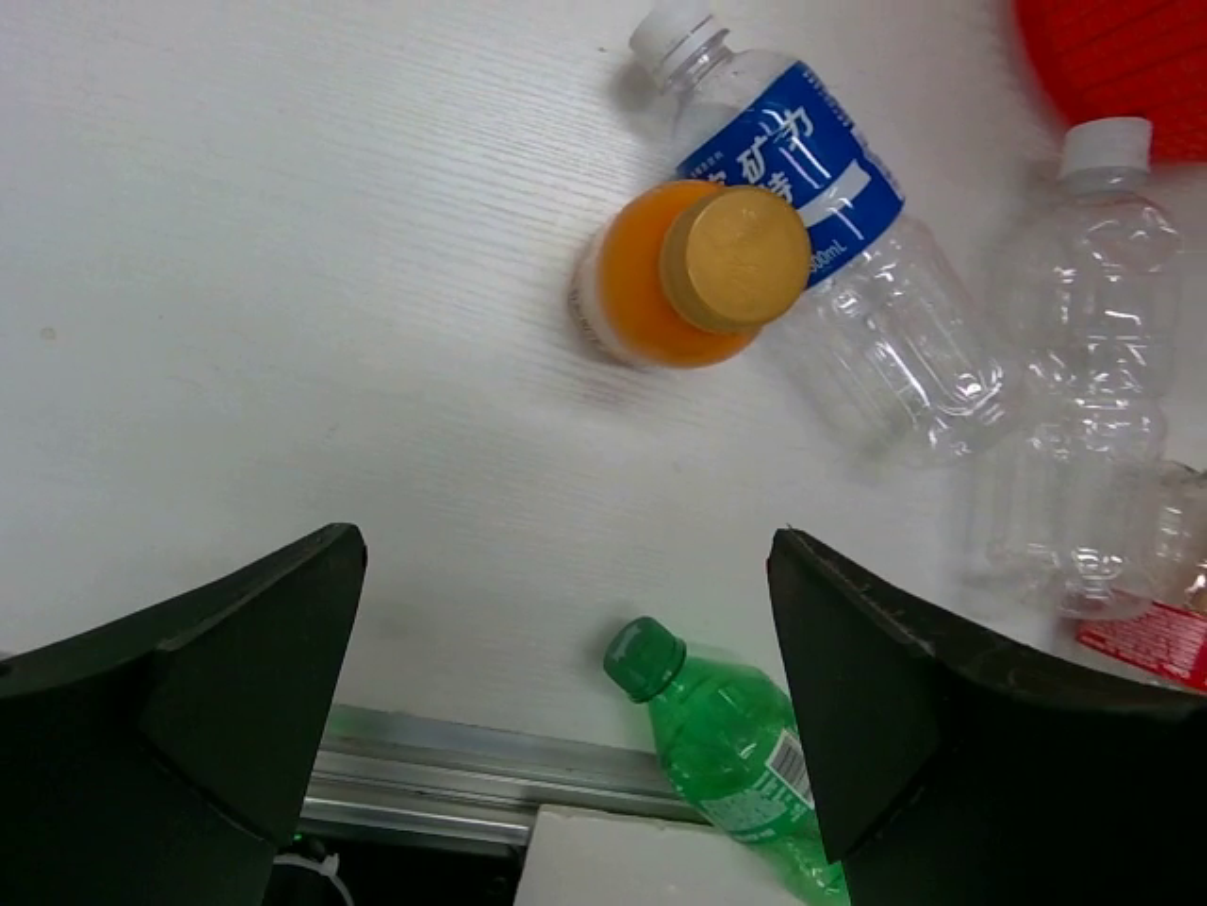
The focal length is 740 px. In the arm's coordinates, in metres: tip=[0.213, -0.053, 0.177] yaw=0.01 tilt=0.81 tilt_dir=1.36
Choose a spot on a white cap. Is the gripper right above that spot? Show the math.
White cap: pixel (1100, 142)
Where the gripper would land: (494, 461)
Offset right in the picture ≈ 0.255 m
Offset up in the picture ≈ 0.134 m
Picture right, in the arm's axes = (cos(yaw), sin(yaw)) = (cos(0.01), sin(0.01)) = (1.000, 0.010)
Picture up, in the arm's axes = (-sin(yaw), cos(yaw)) = (-0.010, 1.000)
Move = offset right * picture right + offset up * picture up = 0.255 * (1.000, 0.010) + 0.134 * (-0.010, 1.000) = (0.254, 0.137) m
Target = tip + move = (0.213, -0.053) + (0.254, 0.137) = (0.467, 0.084) m
Length of the move = sqrt(0.254^2 + 0.137^2) = 0.289 m
Lined up (within 0.02 m)? 0.289 >= 0.02, so no
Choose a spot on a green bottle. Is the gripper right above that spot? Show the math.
Green bottle: pixel (727, 744)
Where the gripper would land: (494, 461)
Offset right in the picture ≈ 0.085 m
Offset up in the picture ≈ -0.109 m
Picture right, in the arm's axes = (cos(yaw), sin(yaw)) = (cos(0.01), sin(0.01)) = (1.000, 0.010)
Picture up, in the arm's axes = (-sin(yaw), cos(yaw)) = (-0.010, 1.000)
Move = offset right * picture right + offset up * picture up = 0.085 * (1.000, 0.010) + (-0.109) * (-0.010, 1.000) = (0.086, -0.108) m
Target = tip + move = (0.213, -0.053) + (0.086, -0.108) = (0.299, -0.161) m
Length of the move = sqrt(0.086^2 + (-0.108)^2) = 0.138 m
Lined up (within 0.02 m)? 0.138 >= 0.02, so no
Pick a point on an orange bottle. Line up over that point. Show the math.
Orange bottle: pixel (702, 263)
Where the gripper would land: (494, 461)
Offset right in the picture ≈ 0.048 m
Offset up in the picture ≈ 0.065 m
Picture right, in the arm's axes = (cos(yaw), sin(yaw)) = (cos(0.01), sin(0.01)) = (1.000, 0.010)
Picture up, in the arm's axes = (-sin(yaw), cos(yaw)) = (-0.010, 1.000)
Move = offset right * picture right + offset up * picture up = 0.048 * (1.000, 0.010) + 0.065 * (-0.010, 1.000) = (0.047, 0.065) m
Target = tip + move = (0.213, -0.053) + (0.047, 0.065) = (0.260, 0.012) m
Length of the move = sqrt(0.047^2 + 0.065^2) = 0.080 m
Lined up before moving (within 0.02 m)? 0.080 >= 0.02, so no
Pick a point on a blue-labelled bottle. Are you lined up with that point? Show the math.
Blue-labelled bottle: pixel (894, 357)
Where the gripper would land: (494, 461)
Offset right in the picture ≈ 0.177 m
Offset up in the picture ≈ 0.044 m
Picture right, in the arm's axes = (cos(yaw), sin(yaw)) = (cos(0.01), sin(0.01)) = (1.000, 0.010)
Picture up, in the arm's axes = (-sin(yaw), cos(yaw)) = (-0.010, 1.000)
Move = offset right * picture right + offset up * picture up = 0.177 * (1.000, 0.010) + 0.044 * (-0.010, 1.000) = (0.177, 0.046) m
Target = tip + move = (0.213, -0.053) + (0.177, 0.046) = (0.390, -0.007) m
Length of the move = sqrt(0.177^2 + 0.046^2) = 0.183 m
Lined up (within 0.02 m)? 0.183 >= 0.02, so no
